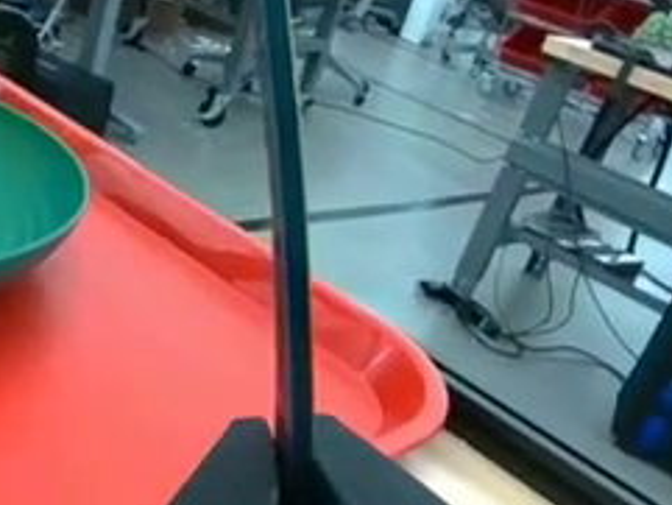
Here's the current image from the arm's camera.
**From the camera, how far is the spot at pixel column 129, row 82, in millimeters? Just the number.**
3856

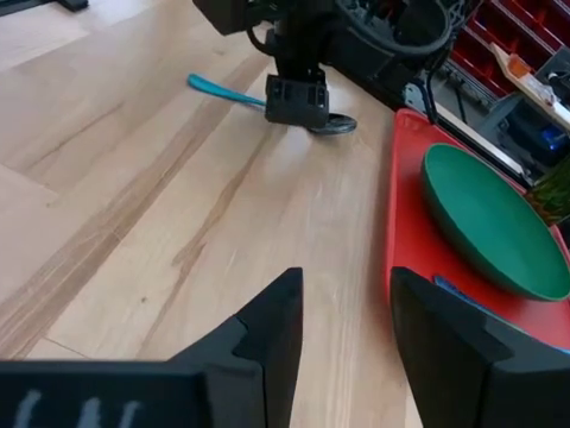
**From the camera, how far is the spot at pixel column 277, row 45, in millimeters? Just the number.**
343

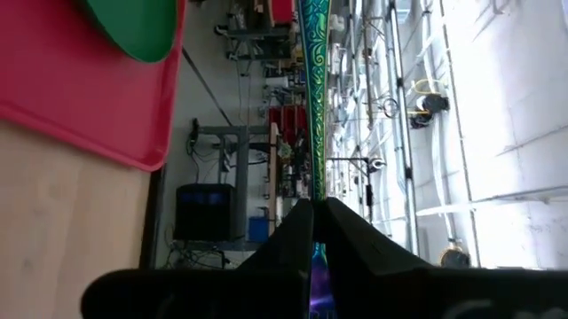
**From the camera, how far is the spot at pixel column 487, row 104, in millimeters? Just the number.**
3257

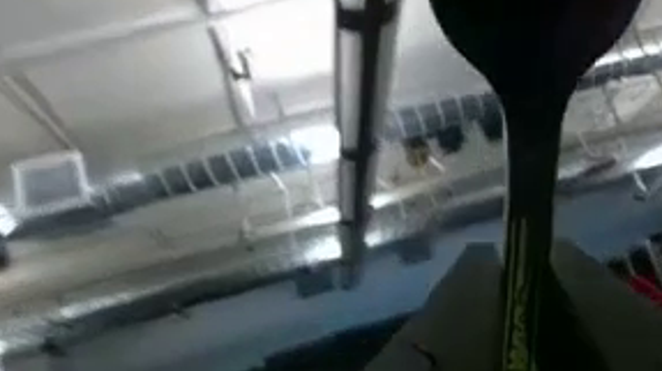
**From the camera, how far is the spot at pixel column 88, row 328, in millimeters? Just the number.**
4928

